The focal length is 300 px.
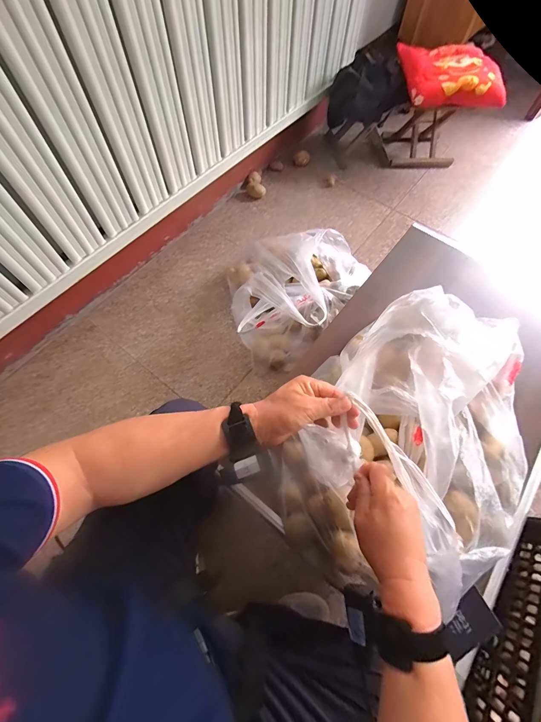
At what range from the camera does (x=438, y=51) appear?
1.24m

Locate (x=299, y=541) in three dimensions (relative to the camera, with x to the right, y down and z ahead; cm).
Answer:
(5.0, 31.4, 53.0)

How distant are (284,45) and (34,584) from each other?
1.50 meters

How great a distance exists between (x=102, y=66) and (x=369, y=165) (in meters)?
1.17

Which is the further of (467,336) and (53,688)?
(467,336)

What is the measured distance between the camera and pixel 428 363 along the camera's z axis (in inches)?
17.55

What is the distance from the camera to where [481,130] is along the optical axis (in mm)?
1583

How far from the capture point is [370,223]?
50.88 inches

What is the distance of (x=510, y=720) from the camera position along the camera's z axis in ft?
1.62

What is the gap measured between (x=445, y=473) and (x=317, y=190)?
1.29 meters

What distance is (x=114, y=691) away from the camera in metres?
0.23

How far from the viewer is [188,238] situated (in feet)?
3.95

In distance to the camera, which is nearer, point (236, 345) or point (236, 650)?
point (236, 650)

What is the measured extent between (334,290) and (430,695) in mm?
913

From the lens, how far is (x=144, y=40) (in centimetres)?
72.5

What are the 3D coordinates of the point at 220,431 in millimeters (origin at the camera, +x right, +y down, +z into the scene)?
(-64, 90, 384)

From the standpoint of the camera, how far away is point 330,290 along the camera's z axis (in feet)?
3.30

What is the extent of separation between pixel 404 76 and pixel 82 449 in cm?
169.3

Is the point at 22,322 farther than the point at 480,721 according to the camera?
Yes

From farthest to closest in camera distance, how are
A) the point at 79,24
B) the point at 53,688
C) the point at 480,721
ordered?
the point at 79,24
the point at 480,721
the point at 53,688

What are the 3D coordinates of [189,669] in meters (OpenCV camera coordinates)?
(-0.078, 0.298, 0.294)

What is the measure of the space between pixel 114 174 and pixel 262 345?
63.5 centimetres

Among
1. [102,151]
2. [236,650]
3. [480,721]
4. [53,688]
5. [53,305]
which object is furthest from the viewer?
[53,305]
